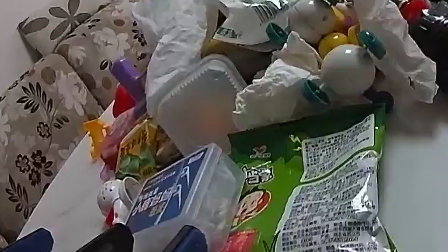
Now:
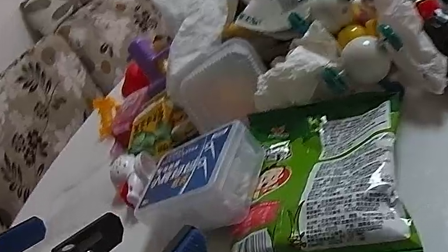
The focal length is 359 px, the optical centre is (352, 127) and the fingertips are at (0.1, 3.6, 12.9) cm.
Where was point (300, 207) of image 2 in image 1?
[275, 238]
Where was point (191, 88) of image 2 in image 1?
[169, 109]
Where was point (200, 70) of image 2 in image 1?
[177, 91]
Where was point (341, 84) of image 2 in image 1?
[322, 98]
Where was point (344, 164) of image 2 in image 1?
[325, 187]
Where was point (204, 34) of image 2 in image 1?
[181, 52]
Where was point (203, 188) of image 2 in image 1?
[176, 218]
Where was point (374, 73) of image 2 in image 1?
[357, 84]
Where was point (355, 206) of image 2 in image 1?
[332, 237]
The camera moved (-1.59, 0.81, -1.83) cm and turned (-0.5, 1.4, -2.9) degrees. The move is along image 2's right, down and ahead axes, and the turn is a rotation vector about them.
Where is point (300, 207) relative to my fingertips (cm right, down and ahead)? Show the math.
In image 1: (275, 238)
Lens distortion: small
With the camera's turn undone = (275, 238) rotated by (0.5, -1.4, 2.9) degrees = (261, 231)
Parallax in x = 261 - 300 = -39 px
Pixels from centre = 261 - 352 = -91 px
Depth = (focal length × move right - pixels from centre × move ahead) / parallax = (359 × (-1.59) - (-91) × (-1.83)) / (-39) = (-570.81 - 166.53) / (-39) = -737.34 / (-39) = 18.9 cm
Right of the camera = (x - centre x) × depth / focal length = (300 - 352) × 18.9 / 359 = -2.7 cm
Down from the camera = (y - centre y) × depth / focal length = (207 - 127) × 18.9 / 359 = 4.2 cm
From the fingertips = (right, down, depth) - fingertips = (-2.7, 4.2, 18.9) - (0.1, 3.6, 12.9) = (-2.8, 0.6, 6.0) cm
Between the fingers? no
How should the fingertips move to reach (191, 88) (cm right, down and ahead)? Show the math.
In image 1: (169, 109)
Lens distortion: too large to triangulate
Depth ≈ 25.1 cm
Right of the camera ≈ -12.1 cm
Down from the camera ≈ -3.0 cm
From the fingertips = (right, down, depth) - fingertips = (-12.1, -3.0, 25.1) - (0.1, 3.6, 12.9) = (-12.2, -6.6, 12.2) cm
Between the fingers? no
